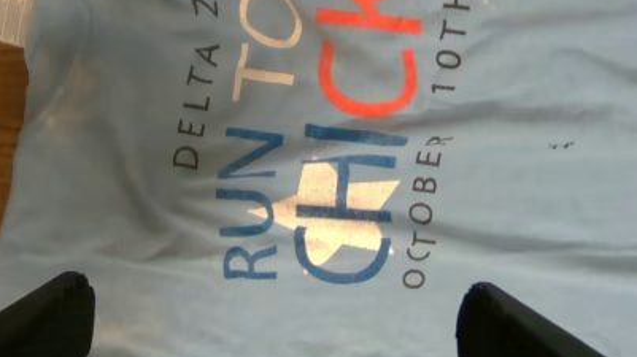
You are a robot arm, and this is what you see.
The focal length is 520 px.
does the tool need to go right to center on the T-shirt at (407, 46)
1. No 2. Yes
2. Yes
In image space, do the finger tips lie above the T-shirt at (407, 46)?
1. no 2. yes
1. no
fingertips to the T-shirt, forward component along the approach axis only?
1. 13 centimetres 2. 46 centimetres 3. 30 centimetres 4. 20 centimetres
4. 20 centimetres
